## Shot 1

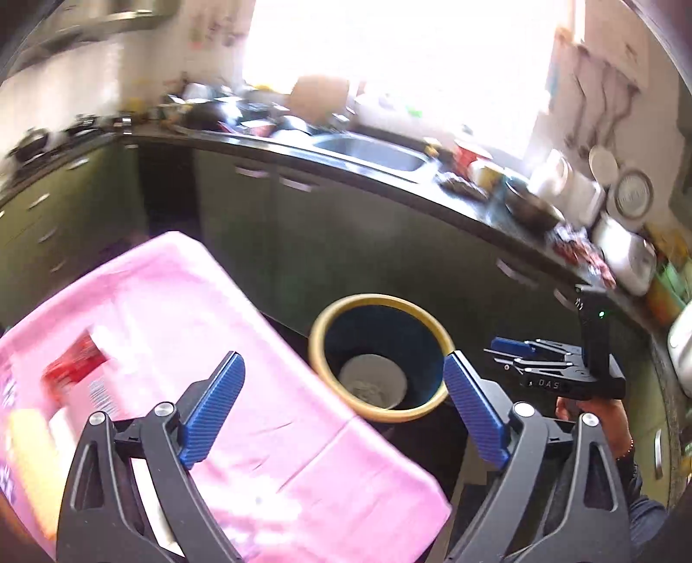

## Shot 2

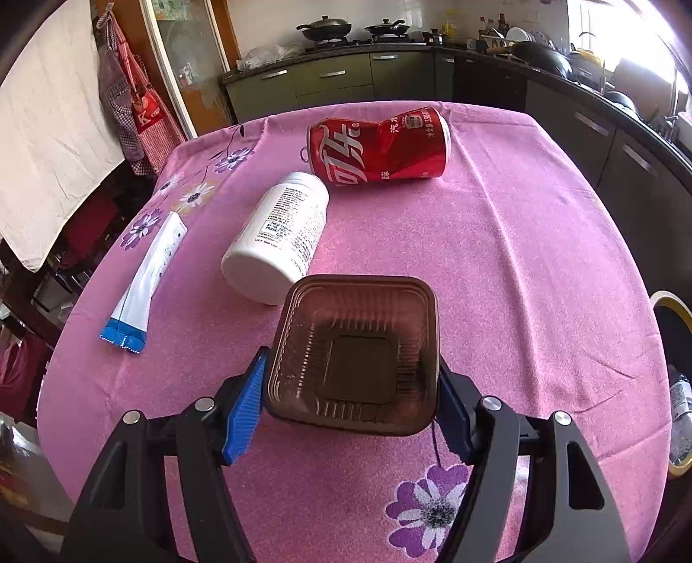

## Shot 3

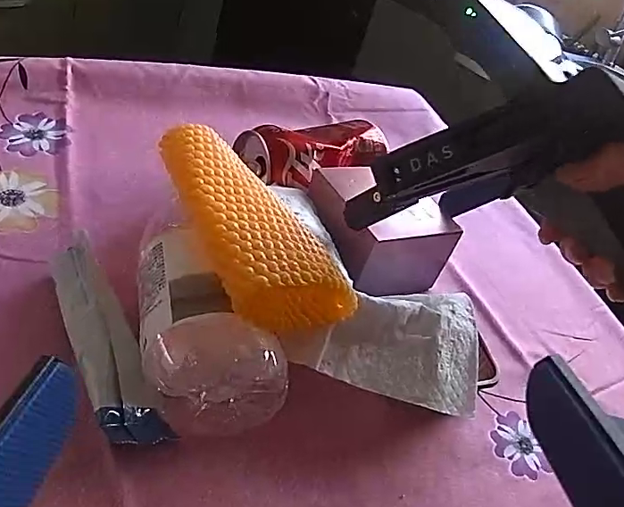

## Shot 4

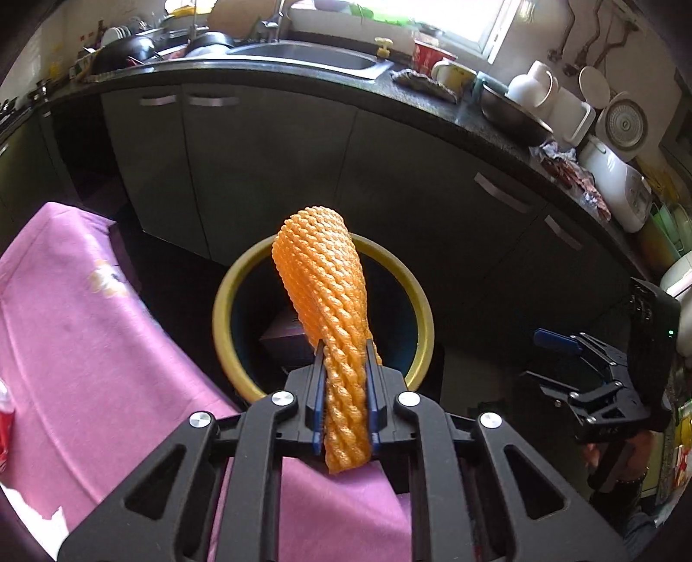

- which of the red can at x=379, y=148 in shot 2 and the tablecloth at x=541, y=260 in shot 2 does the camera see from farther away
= red can
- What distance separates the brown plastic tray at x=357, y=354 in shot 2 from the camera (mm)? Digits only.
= 118
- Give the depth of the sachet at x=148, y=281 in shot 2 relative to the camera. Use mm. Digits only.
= 160
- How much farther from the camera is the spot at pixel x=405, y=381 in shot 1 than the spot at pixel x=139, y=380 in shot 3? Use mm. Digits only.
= 265
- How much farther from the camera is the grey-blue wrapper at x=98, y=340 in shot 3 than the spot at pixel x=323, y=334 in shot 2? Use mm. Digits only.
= 116
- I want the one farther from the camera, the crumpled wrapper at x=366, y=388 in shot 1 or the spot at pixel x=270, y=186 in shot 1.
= spot at pixel x=270, y=186 in shot 1
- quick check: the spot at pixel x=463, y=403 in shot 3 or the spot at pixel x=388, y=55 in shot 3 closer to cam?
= spot at pixel x=463, y=403 in shot 3
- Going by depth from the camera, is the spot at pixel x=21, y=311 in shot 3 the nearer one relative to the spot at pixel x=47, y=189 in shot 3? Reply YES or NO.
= YES.
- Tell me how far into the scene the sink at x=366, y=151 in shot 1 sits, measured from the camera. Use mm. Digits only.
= 912
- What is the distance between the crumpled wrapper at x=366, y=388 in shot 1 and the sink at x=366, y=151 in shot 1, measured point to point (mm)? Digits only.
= 812
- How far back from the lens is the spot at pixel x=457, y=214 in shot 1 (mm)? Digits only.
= 533
